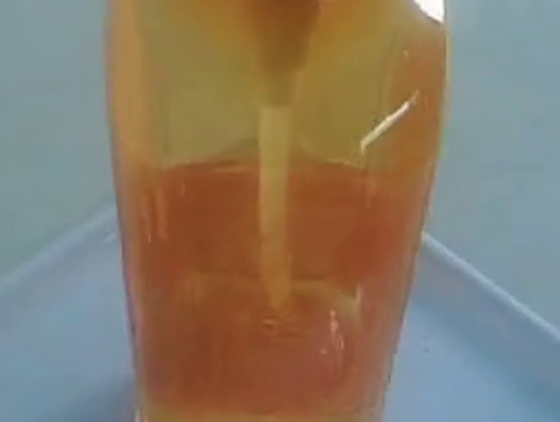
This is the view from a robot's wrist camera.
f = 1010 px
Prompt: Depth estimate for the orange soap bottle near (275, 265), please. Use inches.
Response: around 10.1 inches

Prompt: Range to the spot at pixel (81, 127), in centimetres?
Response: around 48.1 centimetres

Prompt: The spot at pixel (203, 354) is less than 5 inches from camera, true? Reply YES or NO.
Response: NO

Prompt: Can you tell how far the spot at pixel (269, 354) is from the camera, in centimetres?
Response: around 28.1 centimetres

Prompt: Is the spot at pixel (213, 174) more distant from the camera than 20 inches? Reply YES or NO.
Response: NO

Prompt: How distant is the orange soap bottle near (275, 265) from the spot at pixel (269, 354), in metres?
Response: around 0.035 metres

